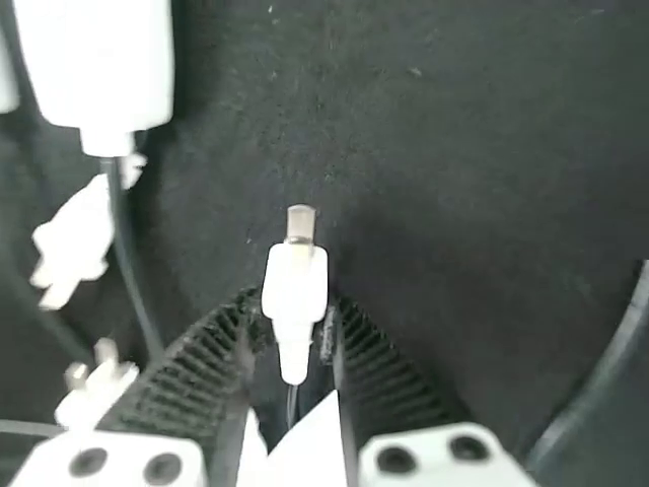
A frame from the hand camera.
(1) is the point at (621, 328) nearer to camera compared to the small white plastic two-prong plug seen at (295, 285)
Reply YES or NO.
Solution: NO
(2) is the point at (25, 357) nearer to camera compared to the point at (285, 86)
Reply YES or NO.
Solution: NO
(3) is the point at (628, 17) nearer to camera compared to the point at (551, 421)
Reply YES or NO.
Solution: YES
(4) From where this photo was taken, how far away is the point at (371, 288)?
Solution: Maybe 15.1 centimetres.
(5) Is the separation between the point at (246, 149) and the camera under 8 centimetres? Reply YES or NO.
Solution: NO
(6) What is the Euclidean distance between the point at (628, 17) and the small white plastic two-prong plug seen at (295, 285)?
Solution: ~11.6 centimetres
